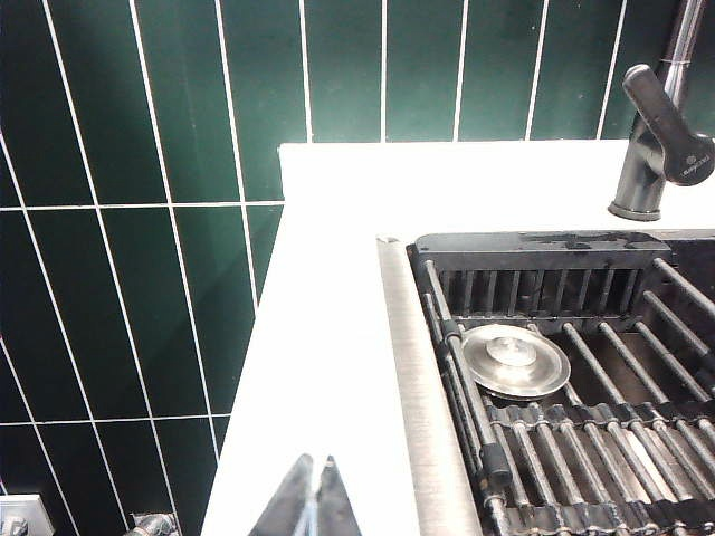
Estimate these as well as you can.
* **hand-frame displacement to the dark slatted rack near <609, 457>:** Right by 0.159 m, then down by 0.178 m, then forward by 0.158 m.
